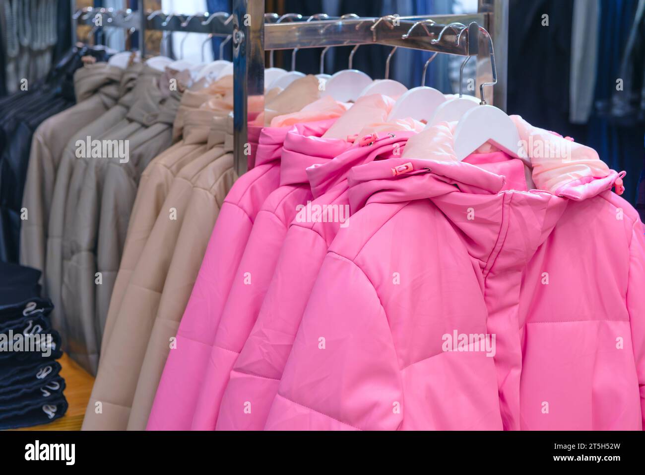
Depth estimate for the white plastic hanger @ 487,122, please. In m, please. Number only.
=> 1.53
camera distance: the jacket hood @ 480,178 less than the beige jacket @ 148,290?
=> yep
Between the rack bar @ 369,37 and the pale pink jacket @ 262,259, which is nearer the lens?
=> pale pink jacket
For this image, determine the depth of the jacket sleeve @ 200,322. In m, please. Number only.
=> 1.62
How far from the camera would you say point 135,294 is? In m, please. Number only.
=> 1.78
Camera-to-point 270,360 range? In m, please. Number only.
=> 1.45
